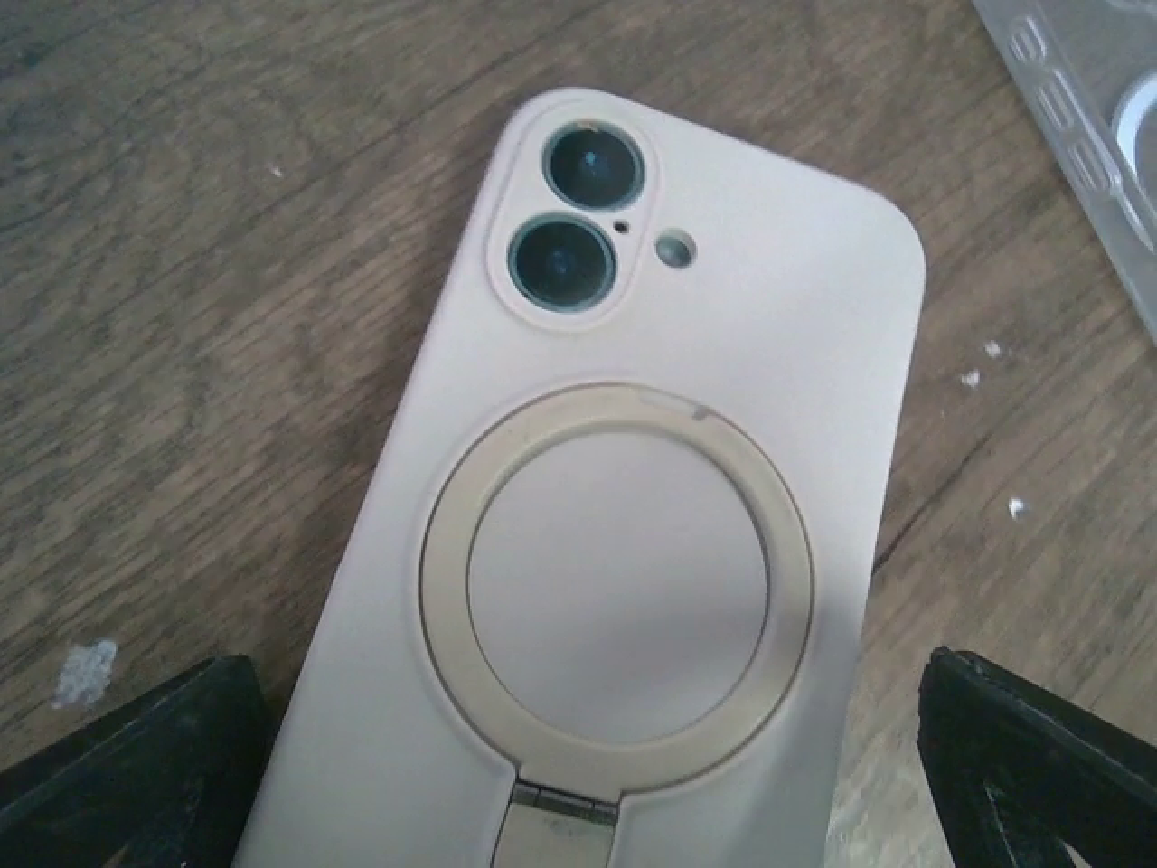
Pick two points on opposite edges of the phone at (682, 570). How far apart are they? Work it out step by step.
Physical span ≈ 7.4 cm
Endpoints: (380, 464), (859, 632)
Span in pixels = √((859 − 380)² + (632 − 464)²) = 508 px
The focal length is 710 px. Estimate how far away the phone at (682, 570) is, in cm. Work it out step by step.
Depth = focal length × physical span / span in pixels = 710 × 7.4 / 508 = 10.3 cm
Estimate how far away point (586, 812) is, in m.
0.093
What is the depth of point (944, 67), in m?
0.148
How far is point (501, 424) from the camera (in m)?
0.101
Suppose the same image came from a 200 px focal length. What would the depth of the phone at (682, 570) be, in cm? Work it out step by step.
Depth = focal length × physical span / span in pixels = 200 × 7.4 / 508 = 2.9 cm
